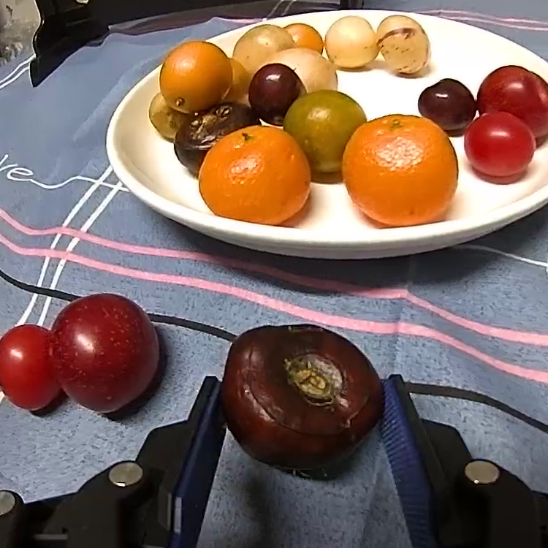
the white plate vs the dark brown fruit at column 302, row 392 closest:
The dark brown fruit
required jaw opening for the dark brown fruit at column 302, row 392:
41 mm
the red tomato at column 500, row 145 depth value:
178 mm
